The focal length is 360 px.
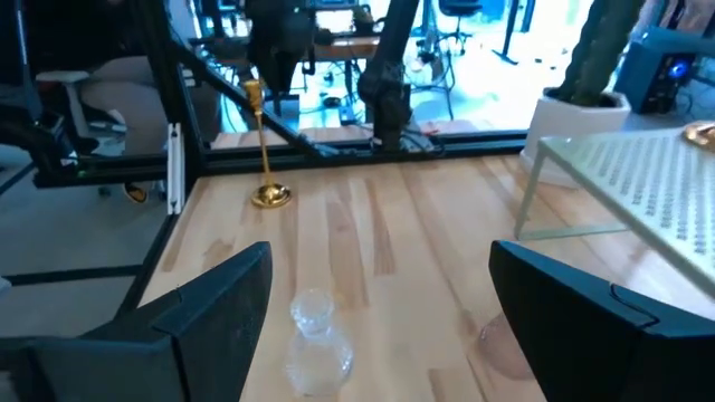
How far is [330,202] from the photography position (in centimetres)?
60.0

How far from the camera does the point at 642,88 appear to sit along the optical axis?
2.898 m

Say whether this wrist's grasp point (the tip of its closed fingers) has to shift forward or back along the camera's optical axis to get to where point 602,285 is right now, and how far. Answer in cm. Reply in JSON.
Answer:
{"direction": "back", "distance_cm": 3.3}

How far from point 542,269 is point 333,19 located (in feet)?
6.370

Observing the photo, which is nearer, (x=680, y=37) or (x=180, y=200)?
(x=180, y=200)

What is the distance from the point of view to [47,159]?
2.065ft

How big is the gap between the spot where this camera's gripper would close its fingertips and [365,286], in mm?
352

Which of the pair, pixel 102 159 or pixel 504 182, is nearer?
pixel 504 182

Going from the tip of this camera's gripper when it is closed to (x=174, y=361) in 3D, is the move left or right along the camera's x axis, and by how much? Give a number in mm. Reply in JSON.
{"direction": "left", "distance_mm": 39}

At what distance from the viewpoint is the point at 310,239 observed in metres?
0.524

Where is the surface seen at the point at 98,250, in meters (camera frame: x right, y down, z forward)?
(-1.223, 0.247, 1.708)

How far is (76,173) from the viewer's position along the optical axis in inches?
26.15

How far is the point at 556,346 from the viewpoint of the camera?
78mm

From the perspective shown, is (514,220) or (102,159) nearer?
(514,220)

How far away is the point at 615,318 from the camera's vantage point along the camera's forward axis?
0.209ft

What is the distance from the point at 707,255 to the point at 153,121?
213.9 centimetres

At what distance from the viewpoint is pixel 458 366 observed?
36.0 centimetres

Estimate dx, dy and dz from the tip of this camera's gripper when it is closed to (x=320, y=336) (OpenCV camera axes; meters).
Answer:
(-0.044, 0.111, 0.230)

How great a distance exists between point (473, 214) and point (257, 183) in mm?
373

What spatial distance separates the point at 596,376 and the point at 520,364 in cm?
33.9

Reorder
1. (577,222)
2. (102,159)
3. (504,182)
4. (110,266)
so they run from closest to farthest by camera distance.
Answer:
(577,222), (504,182), (102,159), (110,266)

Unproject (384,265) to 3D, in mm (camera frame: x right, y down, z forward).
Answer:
(38, 87, 478)

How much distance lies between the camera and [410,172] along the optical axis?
67.4 cm

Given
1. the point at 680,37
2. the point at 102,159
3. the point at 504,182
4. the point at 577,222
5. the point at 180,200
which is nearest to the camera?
the point at 577,222

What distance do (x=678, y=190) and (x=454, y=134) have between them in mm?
447

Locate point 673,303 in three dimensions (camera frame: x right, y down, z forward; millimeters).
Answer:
(368, 121, 416)

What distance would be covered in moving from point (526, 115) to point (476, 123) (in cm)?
237.0
